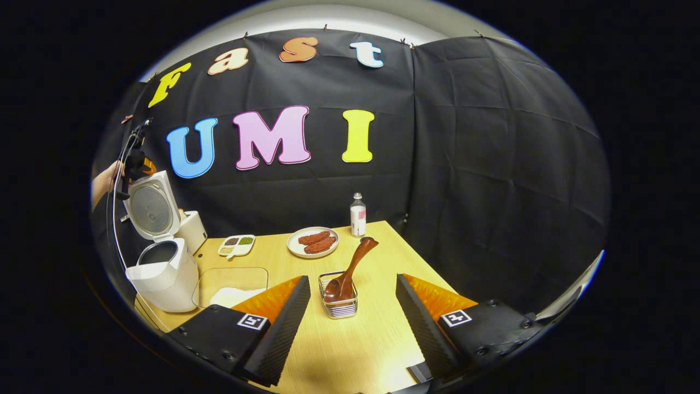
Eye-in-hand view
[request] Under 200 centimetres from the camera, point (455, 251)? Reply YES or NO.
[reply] YES
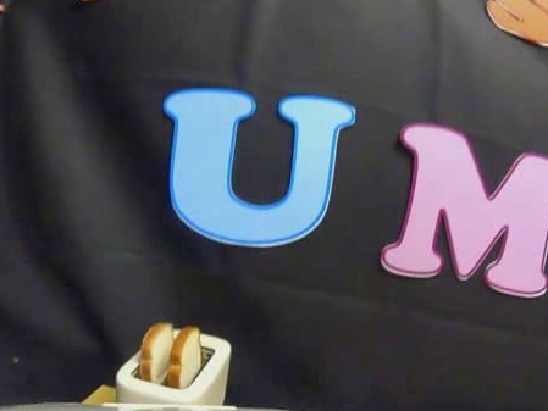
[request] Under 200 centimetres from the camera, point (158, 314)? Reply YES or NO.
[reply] YES
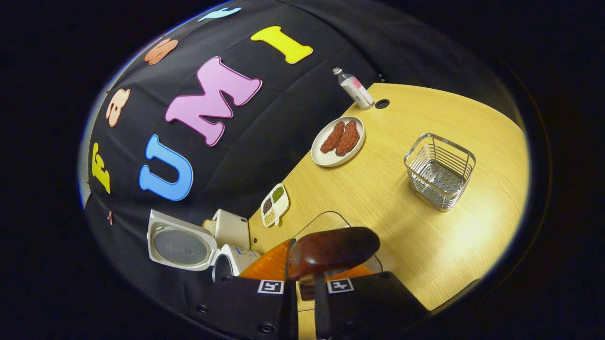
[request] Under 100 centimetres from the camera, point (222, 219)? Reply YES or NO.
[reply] YES
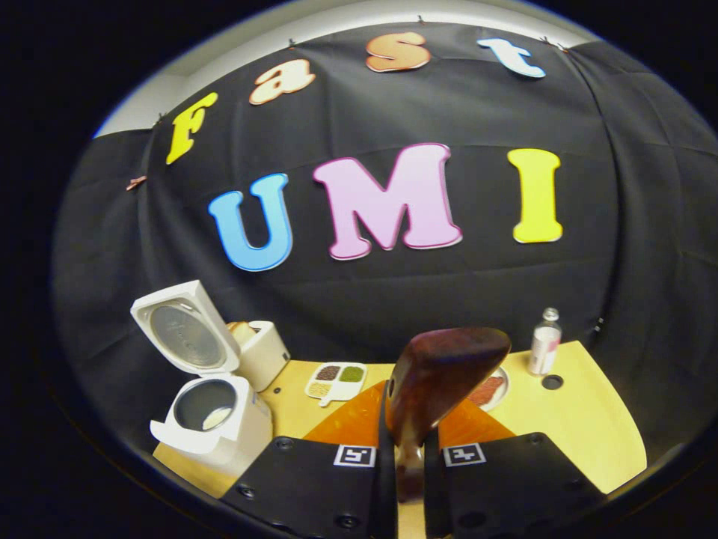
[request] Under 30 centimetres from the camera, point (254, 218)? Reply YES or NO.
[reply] NO
